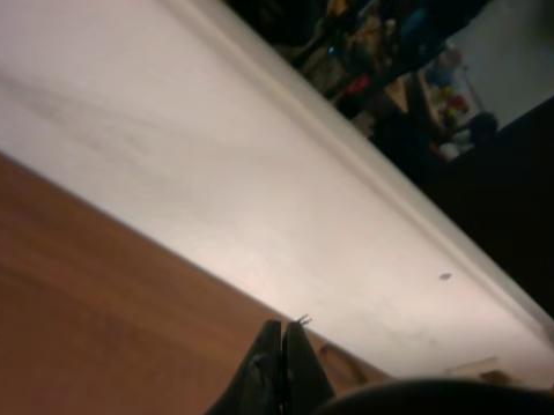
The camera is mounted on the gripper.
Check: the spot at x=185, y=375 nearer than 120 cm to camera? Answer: Yep.
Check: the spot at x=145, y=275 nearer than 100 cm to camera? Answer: Yep.
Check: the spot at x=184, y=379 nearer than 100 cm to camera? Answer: Yep.
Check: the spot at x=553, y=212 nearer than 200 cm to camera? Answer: Yep.
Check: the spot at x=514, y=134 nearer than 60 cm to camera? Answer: Nope.
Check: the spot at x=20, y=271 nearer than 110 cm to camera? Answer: Yep.
